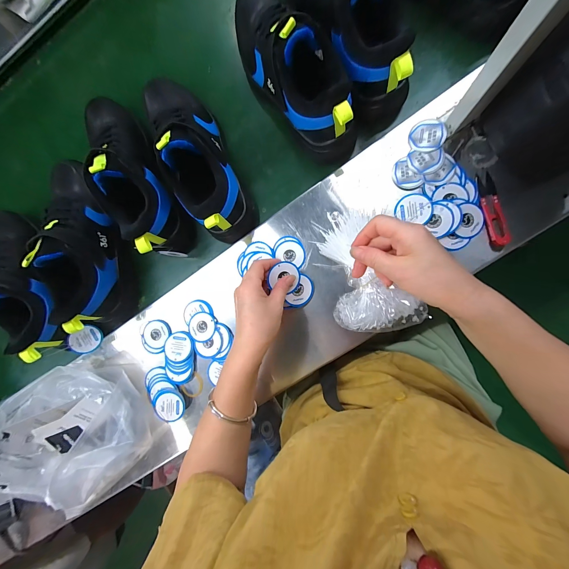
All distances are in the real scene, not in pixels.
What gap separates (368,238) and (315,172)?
8.10 inches

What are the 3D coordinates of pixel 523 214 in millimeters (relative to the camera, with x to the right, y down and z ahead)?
(340, -100, 370)

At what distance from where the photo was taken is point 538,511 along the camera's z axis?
181mm

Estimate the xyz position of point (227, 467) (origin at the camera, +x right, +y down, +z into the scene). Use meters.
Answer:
(-0.070, 0.221, 0.314)

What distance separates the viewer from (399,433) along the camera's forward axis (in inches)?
10.19

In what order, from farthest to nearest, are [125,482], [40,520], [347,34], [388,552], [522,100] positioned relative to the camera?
[40,520] → [125,482] → [347,34] → [522,100] → [388,552]

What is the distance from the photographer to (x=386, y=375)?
39.2 cm

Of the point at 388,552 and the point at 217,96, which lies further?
the point at 217,96

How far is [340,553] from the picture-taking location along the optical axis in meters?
0.175

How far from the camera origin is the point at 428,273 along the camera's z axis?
0.241 meters

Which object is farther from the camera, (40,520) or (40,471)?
(40,520)

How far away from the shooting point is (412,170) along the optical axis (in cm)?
37.6

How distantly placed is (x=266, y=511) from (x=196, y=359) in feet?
0.879

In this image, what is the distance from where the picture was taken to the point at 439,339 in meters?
0.489

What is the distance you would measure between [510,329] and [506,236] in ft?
0.567

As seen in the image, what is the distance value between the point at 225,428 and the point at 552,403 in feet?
1.137

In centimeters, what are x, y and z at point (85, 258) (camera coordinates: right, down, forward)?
(-30.7, -4.0, 40.1)

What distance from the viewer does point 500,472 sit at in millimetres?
202

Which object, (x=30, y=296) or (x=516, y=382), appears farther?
(x=30, y=296)

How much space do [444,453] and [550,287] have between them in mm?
1330

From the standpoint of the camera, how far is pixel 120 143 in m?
0.381

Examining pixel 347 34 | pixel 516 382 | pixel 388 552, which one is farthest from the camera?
pixel 347 34

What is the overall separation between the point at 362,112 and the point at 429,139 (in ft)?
0.354
